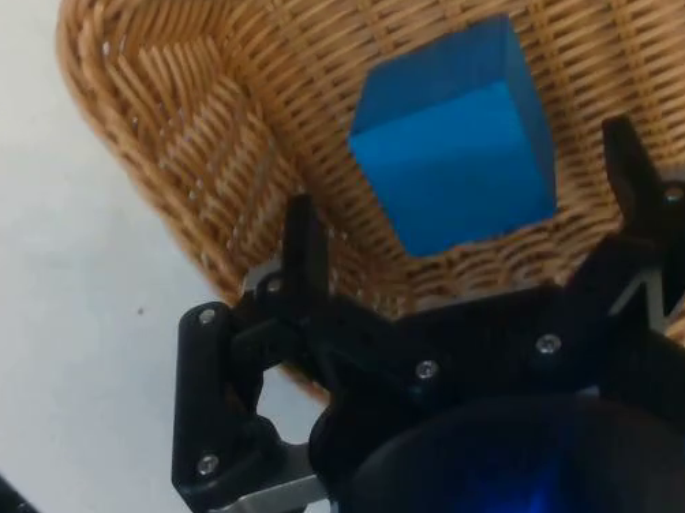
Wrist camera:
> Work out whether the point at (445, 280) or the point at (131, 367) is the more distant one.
point at (131, 367)
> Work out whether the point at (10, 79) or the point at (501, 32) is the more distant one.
point at (10, 79)
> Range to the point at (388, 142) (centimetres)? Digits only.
24.6
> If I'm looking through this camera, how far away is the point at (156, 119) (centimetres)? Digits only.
27.1
